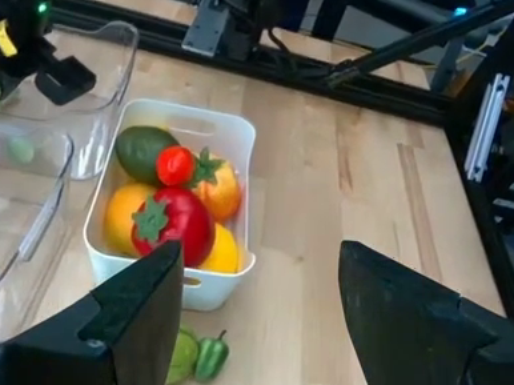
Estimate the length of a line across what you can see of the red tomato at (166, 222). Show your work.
Actual size: about 6.6 cm
Endpoints: (133, 214), (213, 234)
Apparent size = sqrt((213 - 133)^2 + (234 - 214)^2) = 82 px
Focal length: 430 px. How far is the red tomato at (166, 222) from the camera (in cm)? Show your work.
Distance = focal length * actual size / apparent size = 430 * 6.6 / 82 = 34.6 cm
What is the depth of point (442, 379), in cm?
6.4
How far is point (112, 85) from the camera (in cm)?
57.8
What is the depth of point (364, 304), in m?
0.090
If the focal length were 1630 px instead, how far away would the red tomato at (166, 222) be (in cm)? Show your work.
Distance = focal length * actual size / apparent size = 1630 * 6.6 / 82 = 131.2 cm
